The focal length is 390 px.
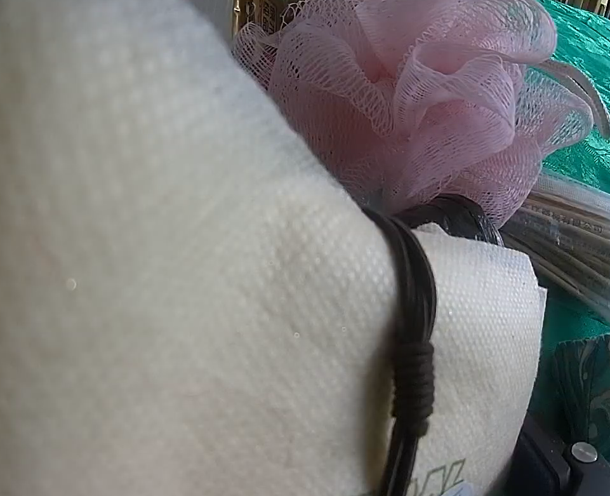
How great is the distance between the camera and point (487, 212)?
0.323 feet

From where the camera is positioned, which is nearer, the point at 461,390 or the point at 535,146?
the point at 461,390

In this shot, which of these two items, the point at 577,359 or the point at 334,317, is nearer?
the point at 334,317

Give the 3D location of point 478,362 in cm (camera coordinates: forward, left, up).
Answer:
(6.4, -3.2, -2.1)

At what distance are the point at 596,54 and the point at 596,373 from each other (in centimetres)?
41.0

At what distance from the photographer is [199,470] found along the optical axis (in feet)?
0.135

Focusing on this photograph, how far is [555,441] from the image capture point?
68 millimetres

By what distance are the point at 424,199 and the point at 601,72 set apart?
1.156 feet

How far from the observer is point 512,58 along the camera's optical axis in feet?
0.249

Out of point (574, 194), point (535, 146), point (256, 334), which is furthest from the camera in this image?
point (574, 194)

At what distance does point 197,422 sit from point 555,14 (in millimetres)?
596

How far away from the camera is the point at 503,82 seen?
73mm

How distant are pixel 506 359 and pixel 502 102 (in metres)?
0.054

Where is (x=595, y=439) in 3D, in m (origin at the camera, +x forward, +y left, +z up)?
(0.080, -0.085, -0.055)

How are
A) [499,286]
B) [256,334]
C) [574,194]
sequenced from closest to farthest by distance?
[256,334] < [499,286] < [574,194]

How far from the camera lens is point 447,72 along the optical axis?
7.5 cm

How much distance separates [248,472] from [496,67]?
90 mm

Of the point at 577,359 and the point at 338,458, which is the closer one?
the point at 338,458

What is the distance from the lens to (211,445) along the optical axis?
4.2 centimetres

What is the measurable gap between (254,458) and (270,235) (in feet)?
0.095

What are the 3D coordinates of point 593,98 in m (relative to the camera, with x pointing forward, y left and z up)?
(0.093, -0.092, 0.048)

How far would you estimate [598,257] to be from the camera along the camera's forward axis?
0.340 ft

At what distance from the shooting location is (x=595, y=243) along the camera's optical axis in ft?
0.345
